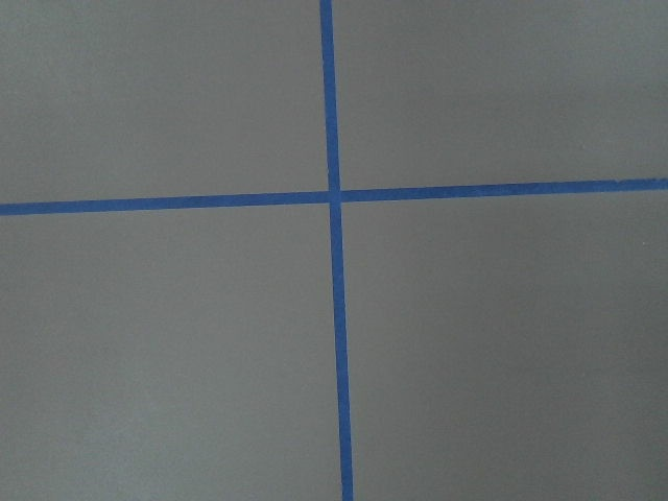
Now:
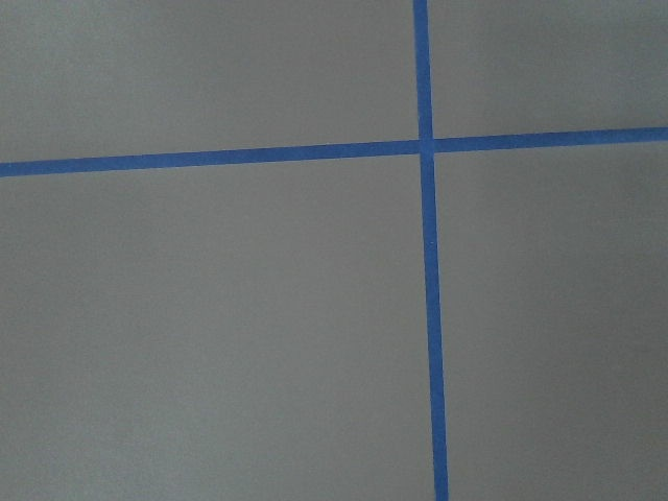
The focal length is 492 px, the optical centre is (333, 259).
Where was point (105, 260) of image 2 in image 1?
[67, 289]
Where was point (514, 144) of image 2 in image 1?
[407, 195]
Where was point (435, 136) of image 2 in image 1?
[342, 188]
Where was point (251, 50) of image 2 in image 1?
[187, 114]
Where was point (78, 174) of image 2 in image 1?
[44, 217]
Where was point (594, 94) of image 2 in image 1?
[474, 154]
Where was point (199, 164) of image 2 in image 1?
[145, 209]
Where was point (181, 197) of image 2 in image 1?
[130, 237]
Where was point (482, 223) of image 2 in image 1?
[381, 261]
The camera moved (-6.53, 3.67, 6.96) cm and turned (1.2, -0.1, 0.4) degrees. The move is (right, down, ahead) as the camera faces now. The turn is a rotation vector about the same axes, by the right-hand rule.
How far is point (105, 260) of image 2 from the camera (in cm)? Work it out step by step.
Same point in image 1: (67, 289)
Lens distortion: small
Corrected for the turn = (67, 289) rotated by (-1.2, 0.1, -0.4) degrees = (68, 301)
Disparity in y = 301 - 260 = 41 px
Pixels from centre = 301 - 259 = 42 px
Depth = (focal length * move down - pixels from centre * move ahead) / disparity = (492 * 3.67 - 42 * 6.96) / 41 = (1805.64 - 292.32) / 41 = 1513.32 / 41 = 36.9 cm
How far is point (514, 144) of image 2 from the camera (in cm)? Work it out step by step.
Same point in image 1: (407, 195)
Lens distortion: small
Corrected for the turn = (407, 195) rotated by (-1.2, 0.1, -0.4) degrees = (407, 205)
Disparity in x = 407 - 514 = -107 px
Pixels from centre = 407 - 333 = 74 px
Depth = (focal length * move right - pixels from centre * move ahead) / disparity = (492 * (-6.53) - 74 * 6.96) / (-107) = (-3212.76 - 515.04) / (-107) = -3727.8 / (-107) = 34.8 cm
